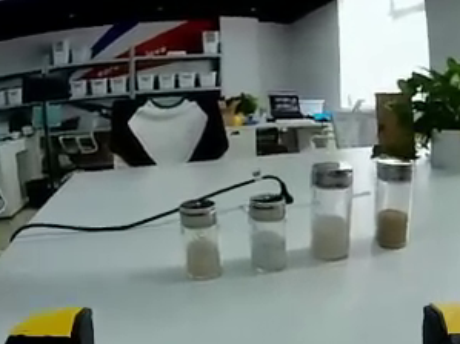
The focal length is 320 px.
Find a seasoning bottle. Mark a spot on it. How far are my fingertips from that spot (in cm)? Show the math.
Where the fingertips would meet: pixel (255, 293), depth ≈ 12.4 cm
Seasoning bottle: pixel (331, 175), depth ≈ 38.8 cm
Ahead = object depth - fingertip depth = 38.8 - 12.4 = 26.4 cm
Right of the fingertips ≈ 8.8 cm
Down from the fingertips ≈ -4.2 cm
Distance = √(ahead² + right² + down²) = √(26.4² + 8.8² + (-4.2)²) = 28.1 cm
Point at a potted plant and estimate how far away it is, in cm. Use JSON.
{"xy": [454, 109], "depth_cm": 86.8}
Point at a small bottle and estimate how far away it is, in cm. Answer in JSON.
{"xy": [197, 214], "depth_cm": 35.4}
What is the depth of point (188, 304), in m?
0.315
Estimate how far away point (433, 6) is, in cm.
247.8
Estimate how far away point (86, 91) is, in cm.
439.0
